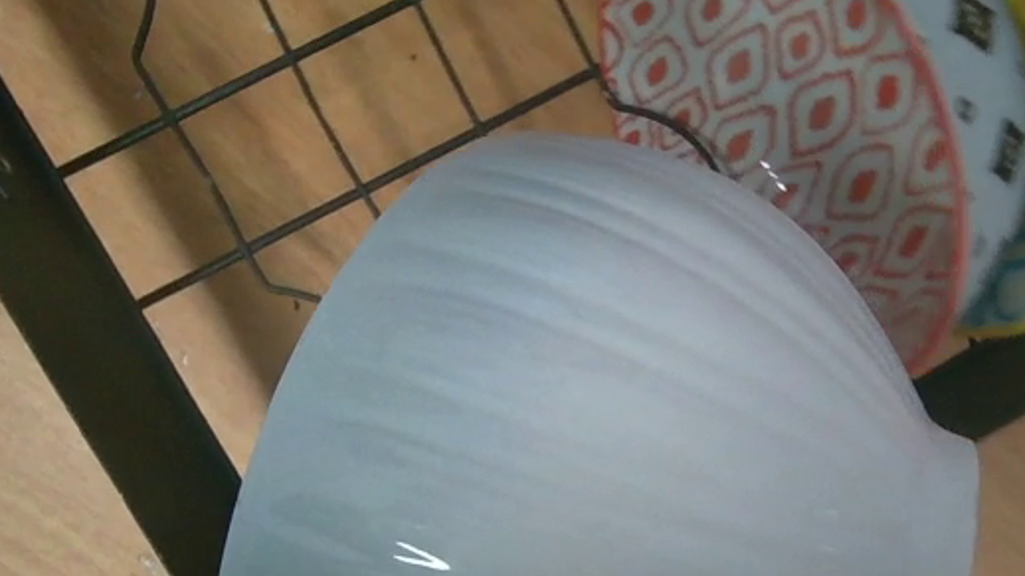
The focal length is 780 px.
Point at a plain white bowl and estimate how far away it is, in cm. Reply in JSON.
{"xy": [586, 565], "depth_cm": 7.1}
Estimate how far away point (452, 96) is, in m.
0.228
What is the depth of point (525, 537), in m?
0.070
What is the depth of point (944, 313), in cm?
14.3
